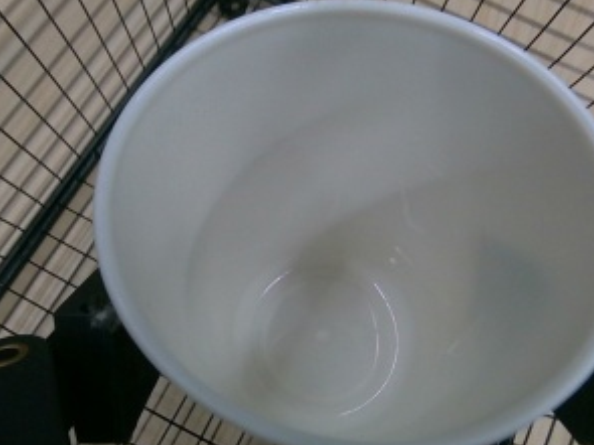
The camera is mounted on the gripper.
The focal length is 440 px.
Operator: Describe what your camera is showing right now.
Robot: I'm looking down into an empty-looking white round container that sits in or on a dark wire mesh, with a light wood-toned surface beneath it and black gripper parts at the lower edge.
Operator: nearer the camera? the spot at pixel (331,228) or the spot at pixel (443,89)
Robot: The spot at pixel (443,89).
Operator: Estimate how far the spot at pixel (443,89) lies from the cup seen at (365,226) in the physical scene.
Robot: Approx. 39 mm.
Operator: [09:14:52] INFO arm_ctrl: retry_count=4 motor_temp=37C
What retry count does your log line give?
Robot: 4 retries
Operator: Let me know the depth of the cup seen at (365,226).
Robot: Approx. 101 mm.
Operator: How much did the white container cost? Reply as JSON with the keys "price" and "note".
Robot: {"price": null, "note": "The price can't be told from the picture."}
